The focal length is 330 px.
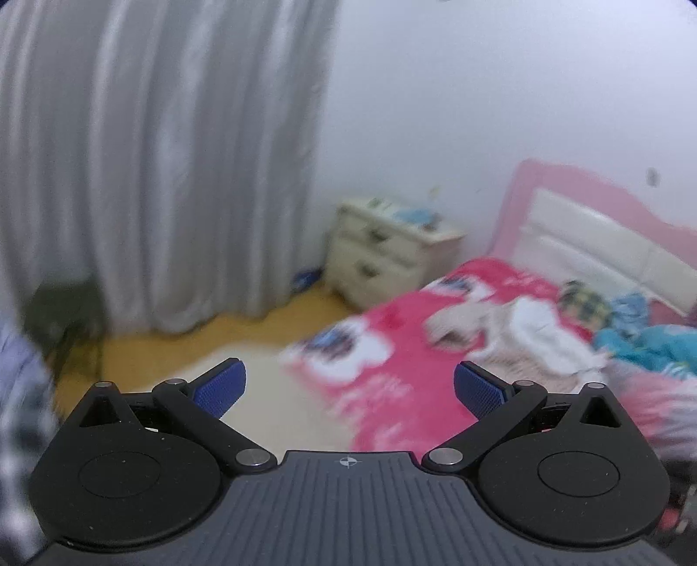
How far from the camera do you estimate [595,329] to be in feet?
2.987

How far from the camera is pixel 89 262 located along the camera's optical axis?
89.9 cm

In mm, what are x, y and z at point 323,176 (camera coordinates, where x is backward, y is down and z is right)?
(-1506, -527, -124)

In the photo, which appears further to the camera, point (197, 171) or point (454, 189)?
point (454, 189)

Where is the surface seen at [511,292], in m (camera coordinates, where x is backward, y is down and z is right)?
(-1.074, 0.024, 0.582)

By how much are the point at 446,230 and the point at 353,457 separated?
1.501m

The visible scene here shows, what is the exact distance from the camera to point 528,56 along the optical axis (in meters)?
1.053

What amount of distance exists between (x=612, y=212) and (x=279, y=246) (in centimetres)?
148.5

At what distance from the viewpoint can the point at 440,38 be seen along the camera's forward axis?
1221 millimetres

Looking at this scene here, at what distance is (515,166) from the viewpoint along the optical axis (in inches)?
50.85

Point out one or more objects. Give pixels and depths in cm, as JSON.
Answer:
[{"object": "cream nightstand", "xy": [384, 257], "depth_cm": 145.5}, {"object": "grey curtain", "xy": [153, 174], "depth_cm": 90.4}, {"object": "pink headboard", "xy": [588, 227], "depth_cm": 108.9}]

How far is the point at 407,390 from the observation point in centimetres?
58.5

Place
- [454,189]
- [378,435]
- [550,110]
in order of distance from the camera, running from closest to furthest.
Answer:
[378,435]
[550,110]
[454,189]

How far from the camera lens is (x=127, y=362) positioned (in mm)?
1011

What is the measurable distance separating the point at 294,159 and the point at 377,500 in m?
1.423

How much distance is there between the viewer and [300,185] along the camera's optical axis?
141.1 cm

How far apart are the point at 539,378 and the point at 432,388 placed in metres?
0.260

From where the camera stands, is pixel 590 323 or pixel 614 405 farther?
pixel 590 323
